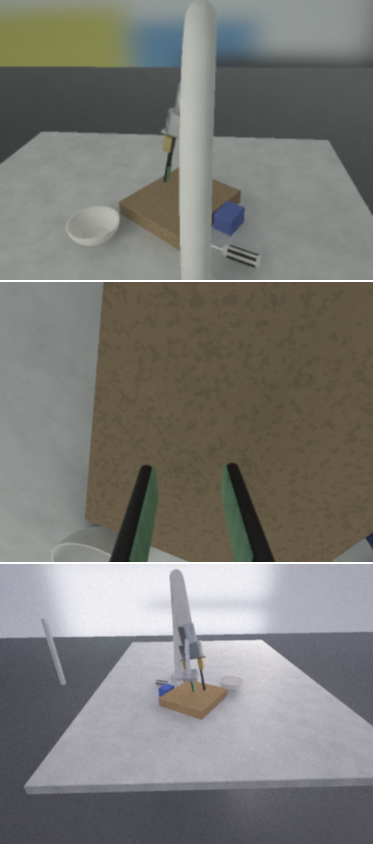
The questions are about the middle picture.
Question: Tell me the distance from the viewpoint to the bowl near [83, 558]. I need it in inches.
Answer: 9.3 inches

Question: How far does the point at [300, 440] lie from the point of view of this shot, in inches?
Answer: 3.9 inches

Question: Depth-wise, the box near [253, 404] or the point at [1, 486]: which comes first?
Answer: the box near [253, 404]

Question: What is the distance between the camera and the point at [26, 403], in inches?
Answer: 6.8 inches

Question: In the actual world, the point at [359, 288] is how far from the point at [1, 486], in inches?
Answer: 14.2 inches

Question: Distance of the point at [330, 462] from the lens, in inches?
Answer: 3.9 inches

